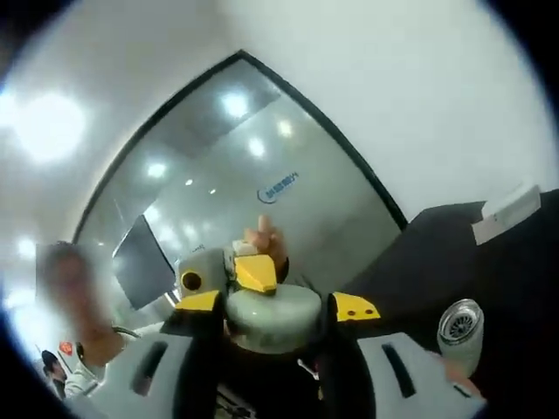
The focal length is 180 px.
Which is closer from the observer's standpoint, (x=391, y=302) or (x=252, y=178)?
(x=391, y=302)

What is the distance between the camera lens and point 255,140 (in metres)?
0.986

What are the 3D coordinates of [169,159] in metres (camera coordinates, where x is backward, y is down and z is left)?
(-1.031, -0.325, 0.714)

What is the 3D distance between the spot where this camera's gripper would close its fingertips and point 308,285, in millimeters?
919

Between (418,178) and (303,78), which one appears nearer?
(418,178)

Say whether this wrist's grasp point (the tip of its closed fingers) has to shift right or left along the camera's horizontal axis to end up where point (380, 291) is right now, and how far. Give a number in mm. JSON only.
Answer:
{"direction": "right", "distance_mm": 303}

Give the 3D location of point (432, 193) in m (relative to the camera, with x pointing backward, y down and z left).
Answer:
(-0.554, -0.063, -0.632)

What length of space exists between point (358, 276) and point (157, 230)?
1.157m

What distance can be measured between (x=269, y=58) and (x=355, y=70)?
0.666 metres

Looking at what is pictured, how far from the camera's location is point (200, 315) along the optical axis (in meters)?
0.074

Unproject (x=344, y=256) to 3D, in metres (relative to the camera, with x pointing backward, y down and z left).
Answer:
(-0.937, 0.259, -0.363)

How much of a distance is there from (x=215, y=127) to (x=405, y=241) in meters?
1.169

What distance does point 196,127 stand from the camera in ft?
3.368

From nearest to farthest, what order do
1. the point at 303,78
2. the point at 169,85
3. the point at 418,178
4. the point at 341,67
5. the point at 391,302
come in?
1. the point at 391,302
2. the point at 341,67
3. the point at 418,178
4. the point at 303,78
5. the point at 169,85

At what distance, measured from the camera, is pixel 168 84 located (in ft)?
3.006

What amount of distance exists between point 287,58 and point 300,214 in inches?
33.90

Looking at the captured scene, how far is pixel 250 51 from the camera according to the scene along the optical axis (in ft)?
3.121

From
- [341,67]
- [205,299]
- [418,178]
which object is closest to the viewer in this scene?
[205,299]

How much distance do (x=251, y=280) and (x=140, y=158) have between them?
1.443 m

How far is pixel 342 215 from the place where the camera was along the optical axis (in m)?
0.940

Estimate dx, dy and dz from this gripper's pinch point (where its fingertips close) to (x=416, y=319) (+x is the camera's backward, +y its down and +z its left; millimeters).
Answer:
(-131, 186, -289)

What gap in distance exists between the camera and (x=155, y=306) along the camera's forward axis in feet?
3.184

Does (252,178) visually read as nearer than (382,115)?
No

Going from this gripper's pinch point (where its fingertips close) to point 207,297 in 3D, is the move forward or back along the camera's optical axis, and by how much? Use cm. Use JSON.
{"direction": "back", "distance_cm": 3.2}

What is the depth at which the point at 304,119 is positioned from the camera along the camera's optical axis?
0.974m

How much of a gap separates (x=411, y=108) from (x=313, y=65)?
0.497 metres

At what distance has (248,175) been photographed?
3.211ft
